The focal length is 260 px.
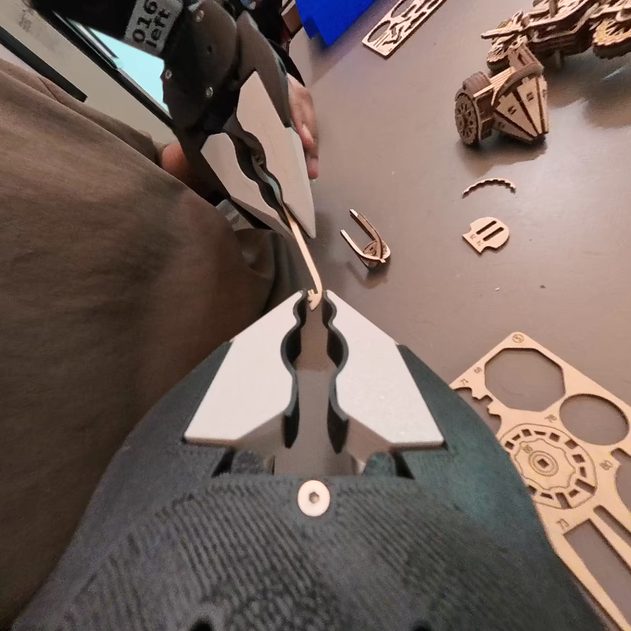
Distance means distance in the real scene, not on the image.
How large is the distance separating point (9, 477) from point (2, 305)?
8.9 cm

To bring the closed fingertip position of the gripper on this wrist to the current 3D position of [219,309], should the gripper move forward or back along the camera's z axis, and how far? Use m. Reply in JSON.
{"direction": "forward", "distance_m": 0.067}

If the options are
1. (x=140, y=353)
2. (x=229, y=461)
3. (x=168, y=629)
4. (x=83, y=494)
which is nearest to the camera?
(x=168, y=629)

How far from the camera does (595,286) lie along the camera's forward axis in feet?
0.453

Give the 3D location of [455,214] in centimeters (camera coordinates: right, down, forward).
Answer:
(10.6, -7.7, 20.1)

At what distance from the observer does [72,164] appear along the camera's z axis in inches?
8.03

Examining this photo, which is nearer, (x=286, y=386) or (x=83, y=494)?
(x=286, y=386)

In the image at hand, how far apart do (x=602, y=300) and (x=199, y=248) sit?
279 mm

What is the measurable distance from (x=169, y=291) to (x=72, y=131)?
15.5 cm

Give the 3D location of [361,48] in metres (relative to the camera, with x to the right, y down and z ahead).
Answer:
(0.065, -0.382, 0.378)

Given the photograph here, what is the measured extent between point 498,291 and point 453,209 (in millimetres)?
77

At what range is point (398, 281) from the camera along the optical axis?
0.209 meters

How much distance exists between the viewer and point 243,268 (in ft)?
0.787

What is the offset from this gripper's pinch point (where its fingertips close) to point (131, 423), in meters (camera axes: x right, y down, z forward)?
(-0.118, 0.084, 0.018)

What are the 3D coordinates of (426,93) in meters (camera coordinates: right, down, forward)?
(0.112, -0.224, 0.267)

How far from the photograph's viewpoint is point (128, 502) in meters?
0.052

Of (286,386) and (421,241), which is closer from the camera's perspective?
(286,386)

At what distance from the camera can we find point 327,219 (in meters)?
0.289

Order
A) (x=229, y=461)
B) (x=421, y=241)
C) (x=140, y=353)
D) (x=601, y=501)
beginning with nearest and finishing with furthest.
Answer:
(x=229, y=461) → (x=601, y=501) → (x=140, y=353) → (x=421, y=241)

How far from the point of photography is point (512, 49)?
0.665 feet

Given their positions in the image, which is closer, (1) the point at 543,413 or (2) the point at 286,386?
(2) the point at 286,386

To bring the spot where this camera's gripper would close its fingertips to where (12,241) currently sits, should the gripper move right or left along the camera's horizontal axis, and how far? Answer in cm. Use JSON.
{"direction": "left", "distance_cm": 17.9}

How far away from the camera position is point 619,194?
146mm

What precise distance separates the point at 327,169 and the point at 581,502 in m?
0.346

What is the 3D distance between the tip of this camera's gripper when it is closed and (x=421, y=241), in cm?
11.0

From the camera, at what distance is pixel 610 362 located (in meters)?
0.125

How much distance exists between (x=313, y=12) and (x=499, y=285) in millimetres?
516
